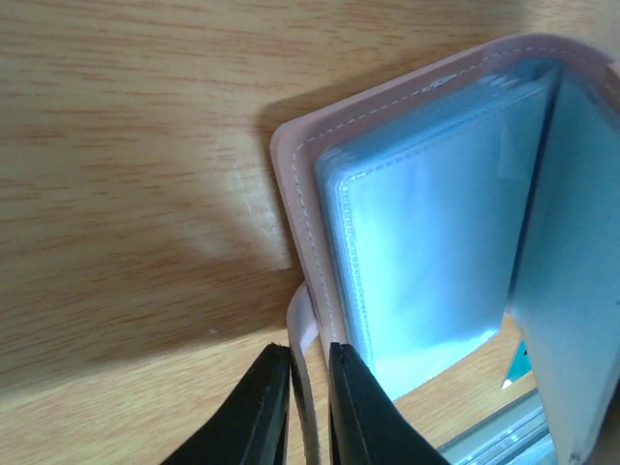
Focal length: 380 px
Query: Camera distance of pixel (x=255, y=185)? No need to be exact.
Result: Around 8 centimeters
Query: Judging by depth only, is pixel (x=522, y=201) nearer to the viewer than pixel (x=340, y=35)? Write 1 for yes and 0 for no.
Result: 0
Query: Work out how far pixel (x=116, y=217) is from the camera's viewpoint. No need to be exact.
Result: Around 7 centimeters
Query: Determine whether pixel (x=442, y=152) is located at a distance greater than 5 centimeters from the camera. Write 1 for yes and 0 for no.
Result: 1
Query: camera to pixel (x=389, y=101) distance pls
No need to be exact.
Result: Around 8 centimeters
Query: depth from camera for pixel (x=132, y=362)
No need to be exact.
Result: Around 9 centimeters
